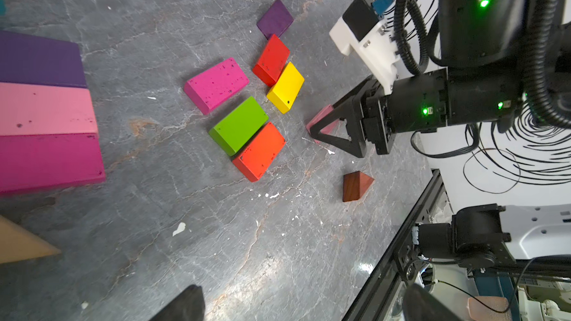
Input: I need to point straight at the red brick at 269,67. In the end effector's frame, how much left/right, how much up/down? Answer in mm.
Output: 39 millimeters to the left / 77 millimeters up
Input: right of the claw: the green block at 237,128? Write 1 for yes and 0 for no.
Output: 0
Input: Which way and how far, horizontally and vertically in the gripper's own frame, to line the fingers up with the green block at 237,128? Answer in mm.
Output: 63 millimeters to the left / 29 millimeters up
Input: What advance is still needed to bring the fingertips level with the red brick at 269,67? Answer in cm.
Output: 22 centimeters
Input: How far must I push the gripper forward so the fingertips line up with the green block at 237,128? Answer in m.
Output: 0.14 meters
